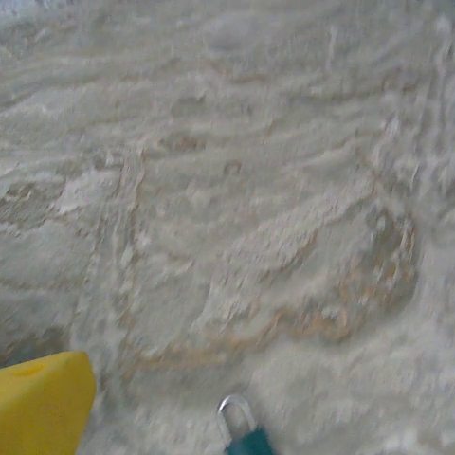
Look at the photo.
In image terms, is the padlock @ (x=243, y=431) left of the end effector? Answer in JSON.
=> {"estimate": true}
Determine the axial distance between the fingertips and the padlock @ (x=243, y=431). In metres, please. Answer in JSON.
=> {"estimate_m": 0.077}
